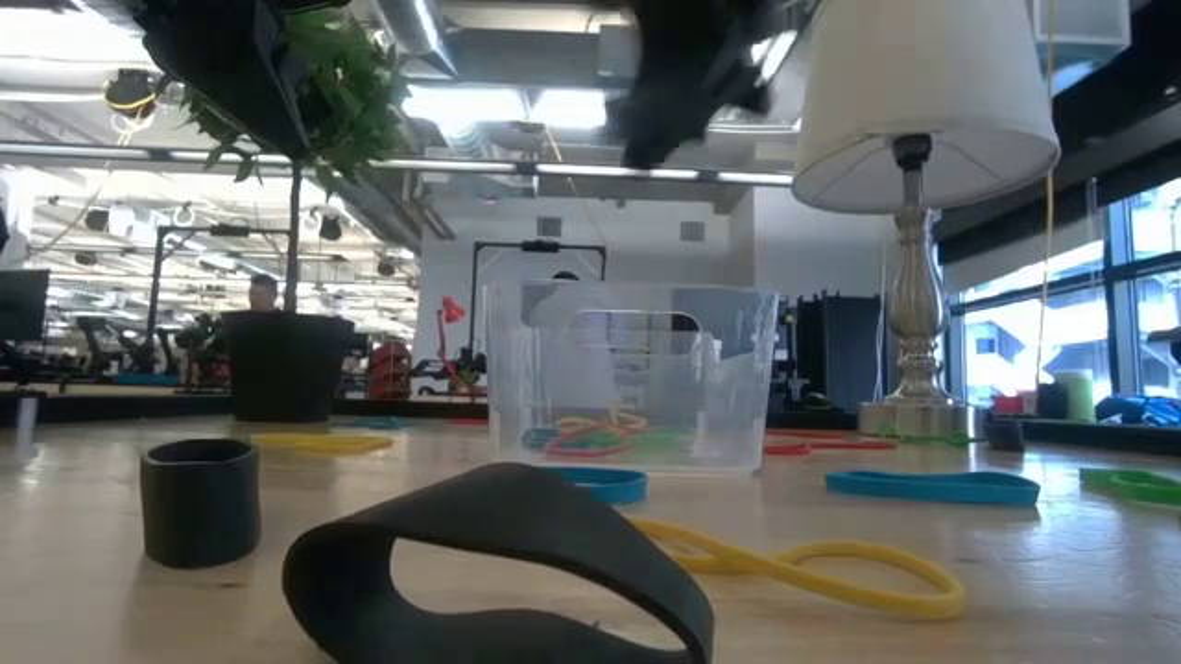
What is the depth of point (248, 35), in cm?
30.2
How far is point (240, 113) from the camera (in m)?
0.306
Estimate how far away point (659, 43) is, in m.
0.284
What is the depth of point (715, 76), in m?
0.275
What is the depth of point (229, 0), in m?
0.293
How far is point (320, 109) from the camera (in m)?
0.414
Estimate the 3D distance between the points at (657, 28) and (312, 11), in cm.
23.0
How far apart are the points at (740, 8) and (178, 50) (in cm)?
27.4
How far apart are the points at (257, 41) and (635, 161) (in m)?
0.205
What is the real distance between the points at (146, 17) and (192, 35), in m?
0.035
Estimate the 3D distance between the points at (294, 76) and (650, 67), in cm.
20.9
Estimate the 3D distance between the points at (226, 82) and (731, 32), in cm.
25.0
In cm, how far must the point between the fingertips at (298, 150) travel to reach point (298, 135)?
0.8
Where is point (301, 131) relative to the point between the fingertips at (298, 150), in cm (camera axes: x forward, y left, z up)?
0.3, -0.1, 1.1
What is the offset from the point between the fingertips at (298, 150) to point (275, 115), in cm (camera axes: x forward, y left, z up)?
-0.7, 0.8, 1.6
